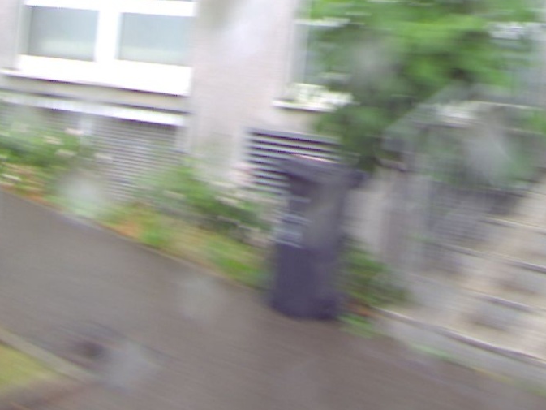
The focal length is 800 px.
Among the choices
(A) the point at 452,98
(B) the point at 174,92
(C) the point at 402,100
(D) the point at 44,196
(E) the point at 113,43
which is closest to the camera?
(A) the point at 452,98

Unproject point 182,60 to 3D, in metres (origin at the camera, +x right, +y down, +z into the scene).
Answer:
(-0.95, -1.49, 8.44)

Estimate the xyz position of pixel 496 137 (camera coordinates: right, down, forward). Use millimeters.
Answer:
(1563, -453, 5533)

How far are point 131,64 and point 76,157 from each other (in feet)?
6.38

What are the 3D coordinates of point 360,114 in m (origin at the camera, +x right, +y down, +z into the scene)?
(0.60, -0.59, 5.44)

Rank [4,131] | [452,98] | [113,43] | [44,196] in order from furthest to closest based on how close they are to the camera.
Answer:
[113,43]
[4,131]
[44,196]
[452,98]

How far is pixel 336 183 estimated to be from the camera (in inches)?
197

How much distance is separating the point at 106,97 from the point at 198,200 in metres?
2.73

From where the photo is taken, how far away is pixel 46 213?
640cm

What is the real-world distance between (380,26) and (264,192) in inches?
72.2

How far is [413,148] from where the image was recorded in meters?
5.83

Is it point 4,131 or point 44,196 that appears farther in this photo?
point 4,131

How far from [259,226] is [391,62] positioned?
6.37ft

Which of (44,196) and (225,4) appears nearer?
(44,196)

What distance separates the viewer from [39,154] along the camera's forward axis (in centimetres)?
715

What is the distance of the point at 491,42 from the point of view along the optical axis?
540 centimetres

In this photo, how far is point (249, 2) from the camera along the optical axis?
780 centimetres

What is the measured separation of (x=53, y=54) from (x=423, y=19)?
5.08 m

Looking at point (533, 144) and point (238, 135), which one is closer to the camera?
point (533, 144)

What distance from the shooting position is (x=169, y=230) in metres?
6.02

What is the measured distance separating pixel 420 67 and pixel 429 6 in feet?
2.43

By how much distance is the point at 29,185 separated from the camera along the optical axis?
275 inches

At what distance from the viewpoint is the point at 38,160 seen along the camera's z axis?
7.15 meters
